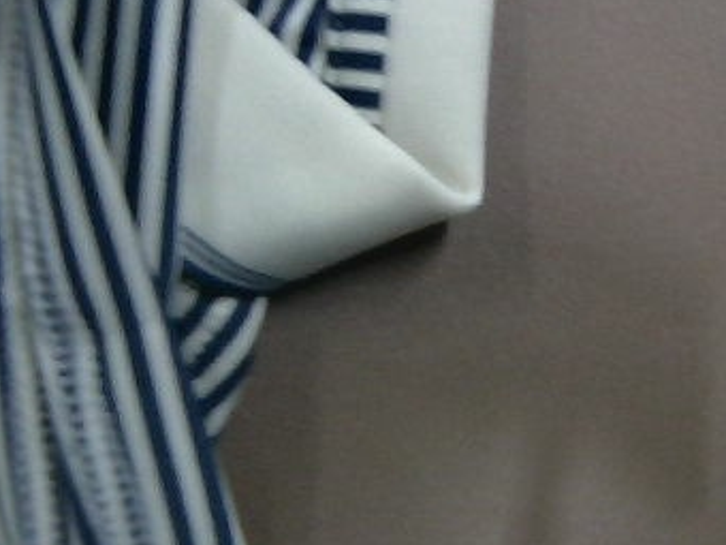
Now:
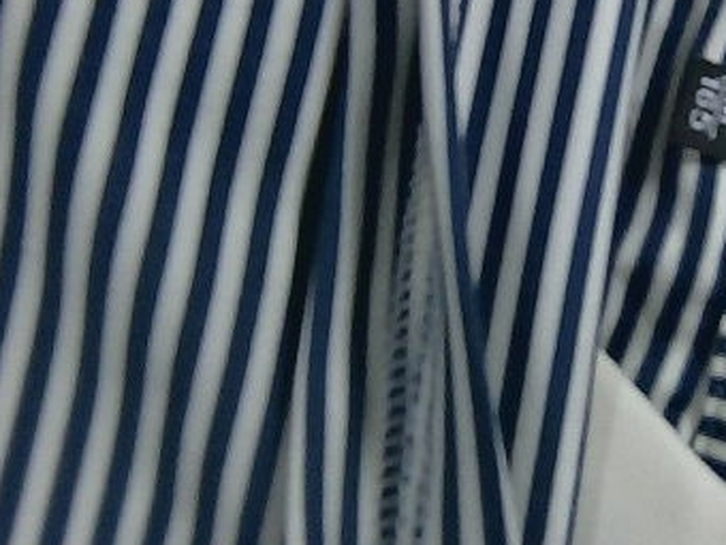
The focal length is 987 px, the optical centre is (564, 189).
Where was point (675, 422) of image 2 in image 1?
[303, 54]
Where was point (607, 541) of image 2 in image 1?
[228, 141]
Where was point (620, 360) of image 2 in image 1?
[257, 9]
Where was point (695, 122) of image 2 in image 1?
out of view
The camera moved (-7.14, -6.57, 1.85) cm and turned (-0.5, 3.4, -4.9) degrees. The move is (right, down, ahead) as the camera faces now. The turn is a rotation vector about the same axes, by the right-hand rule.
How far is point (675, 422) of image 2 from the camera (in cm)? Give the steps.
Same point in image 1: (303, 54)
Lens distortion: small
With the camera's turn undone = (303, 54) rotated by (0.5, -3.4, 4.9) degrees = (252, 18)
Parallax in x = 252 − 675 = -423 px
Pixels from centre = 252 − 564 = -312 px
Depth = (focal length × move right − pixels from centre × move ahead) ÷ parallax = (987 × (-7.14) − (-312) × 1.85) ÷ (-423) = (-7047.18 − (-577.2)) ÷ (-423) = -6469.98 ÷ (-423) = 15.3 cm
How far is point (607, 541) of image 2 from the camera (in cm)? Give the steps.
Same point in image 1: (228, 141)
Lens distortion: small
With the camera's turn undone = (228, 141) rotated by (0.5, -3.4, 4.9) degrees = (167, 99)
Parallax in y = 99 − 541 = -442 px
Pixels from centre = 99 − 189 = -90 px
Depth = (focal length × move down − pixels from centre × move ahead) ÷ parallax = (987 × (-6.57) − (-90) × 1.85) ÷ (-442) = (-6484.59 − (-166.5)) ÷ (-442) = -6318.09 ÷ (-442) = 14.3 cm
